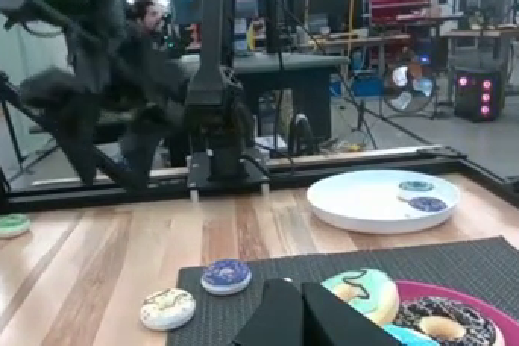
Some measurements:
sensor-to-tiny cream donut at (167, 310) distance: 16.8 inches.
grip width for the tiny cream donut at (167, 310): 1.9 inches.
